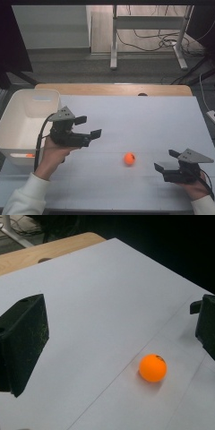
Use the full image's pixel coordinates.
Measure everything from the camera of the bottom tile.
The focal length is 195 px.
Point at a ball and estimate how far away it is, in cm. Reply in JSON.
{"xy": [152, 367], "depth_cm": 27.1}
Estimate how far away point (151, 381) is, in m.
0.28
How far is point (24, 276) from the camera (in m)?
0.40
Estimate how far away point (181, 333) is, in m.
0.39
